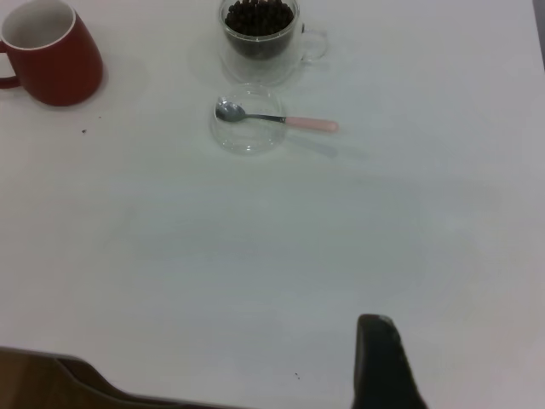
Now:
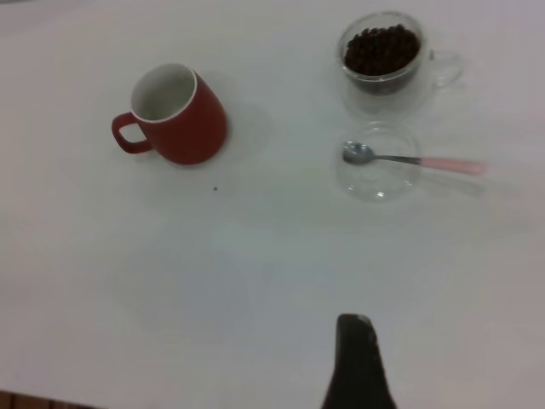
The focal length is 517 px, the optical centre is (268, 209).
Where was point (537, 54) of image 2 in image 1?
[390, 46]
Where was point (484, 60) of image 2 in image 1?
[346, 46]
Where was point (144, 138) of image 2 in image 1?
[13, 73]
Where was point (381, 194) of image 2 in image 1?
[249, 149]
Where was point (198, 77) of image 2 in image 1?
[77, 16]
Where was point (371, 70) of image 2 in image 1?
[249, 32]
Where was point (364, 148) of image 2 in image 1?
[236, 107]
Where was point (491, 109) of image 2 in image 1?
[349, 86]
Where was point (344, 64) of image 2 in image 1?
[224, 23]
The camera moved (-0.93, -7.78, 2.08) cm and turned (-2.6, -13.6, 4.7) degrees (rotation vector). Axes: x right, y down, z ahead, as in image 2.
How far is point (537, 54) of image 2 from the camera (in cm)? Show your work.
Match in image 1: (390, 46)
Lens distortion: small
Without the rotation = (390, 46) rotated by (2.6, 13.6, -4.7) degrees = (516, -12)
Disparity in y = -12 − 54 = -66 px
Pixels from centre = -12 − 209 = -221 px
Depth = (focal length × move down − pixels from centre × move ahead) ÷ disparity = (517 × (-7.78) − (-221) × 2.08) ÷ (-66) = (-4022.26 − (-459.68)) ÷ (-66) = -3562.58 ÷ (-66) = 54.0 cm
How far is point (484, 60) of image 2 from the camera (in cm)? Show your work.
Match in image 1: (346, 46)
Lens distortion: small
Without the rotation = (346, 46) rotated by (2.6, 13.6, -4.7) degrees = (465, -4)
Disparity in y = -4 − 60 = -64 px
Pixels from centre = -4 − 209 = -213 px
Depth = (focal length × move down − pixels from centre × move ahead) ÷ disparity = (517 × (-7.78) − (-213) × 2.08) ÷ (-64) = (-4022.26 − (-443.04)) ÷ (-64) = -3579.22 ÷ (-64) = 55.9 cm
